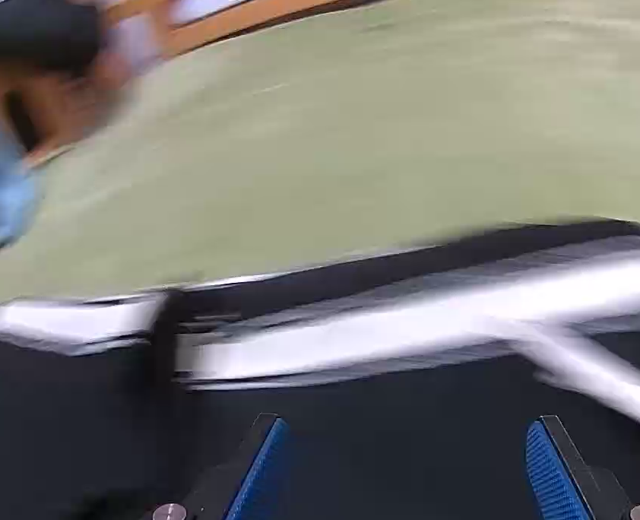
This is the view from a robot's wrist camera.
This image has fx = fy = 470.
Relative to the camera, the pants @ <399, 515> sits at a depth of 18.0 centimetres.
In terms of distance to the camera, between the point at <305, 382> and the point at <532, 106> the larger belongs to the point at <532, 106>.
The camera sees the point at <49, 329> at a depth of 33.6 centimetres.
The distance from the camera to the point at <307, 105> is 61.8 centimetres.
The range from the camera to the point at <515, 483> is 17.3 centimetres.
